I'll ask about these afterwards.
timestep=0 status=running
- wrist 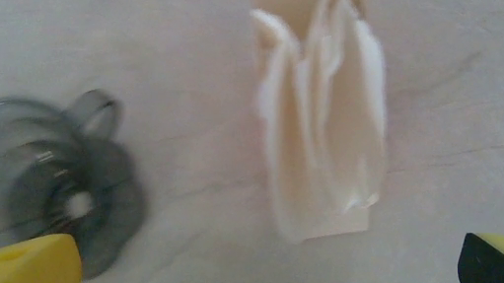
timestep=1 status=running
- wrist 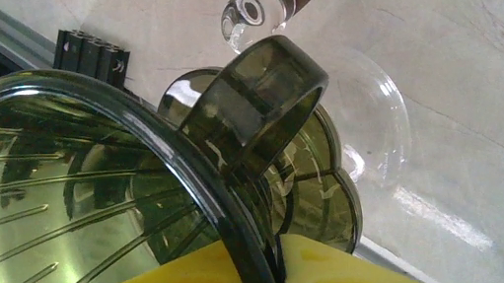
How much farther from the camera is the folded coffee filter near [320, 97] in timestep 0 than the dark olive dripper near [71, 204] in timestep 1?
5.2 cm

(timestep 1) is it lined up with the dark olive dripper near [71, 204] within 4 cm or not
nope

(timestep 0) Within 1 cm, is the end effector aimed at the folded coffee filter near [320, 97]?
nope

